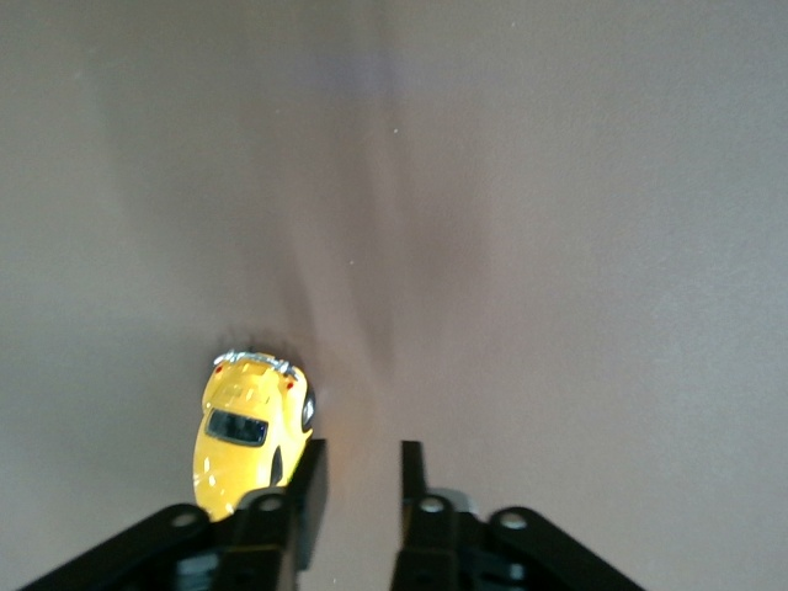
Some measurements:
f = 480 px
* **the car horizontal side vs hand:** Left.
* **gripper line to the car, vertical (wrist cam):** 0.6 inches up.
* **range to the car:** 7.7 inches.
